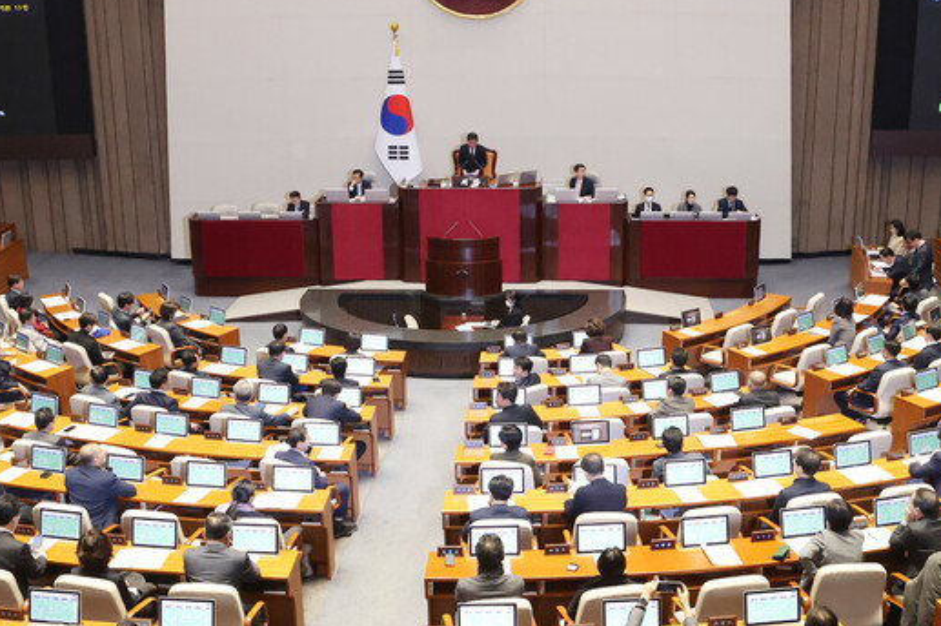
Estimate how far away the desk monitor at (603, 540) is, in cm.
790.2
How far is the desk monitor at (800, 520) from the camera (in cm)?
803.9
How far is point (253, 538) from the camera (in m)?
8.00
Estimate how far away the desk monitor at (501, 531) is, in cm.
787.5
